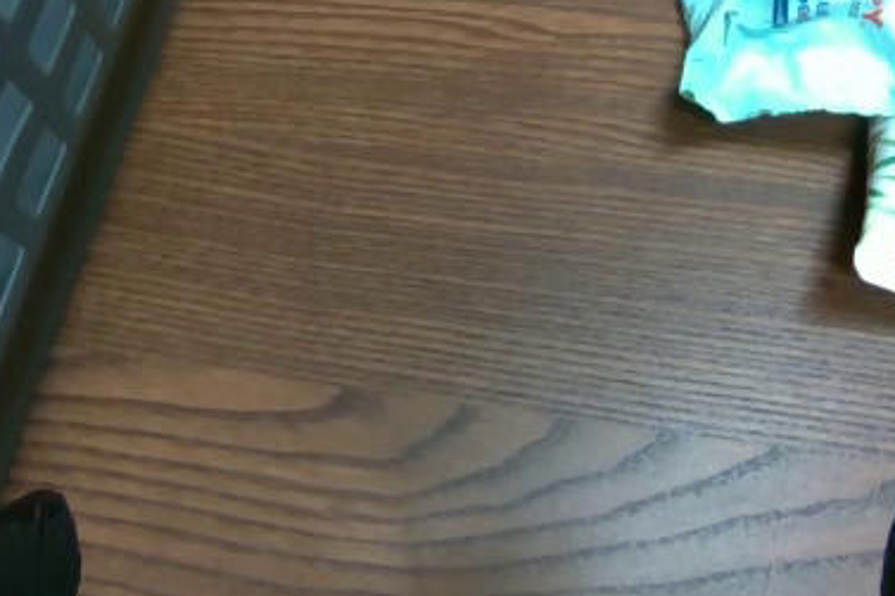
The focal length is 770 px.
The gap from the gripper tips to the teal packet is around 21 centimeters.
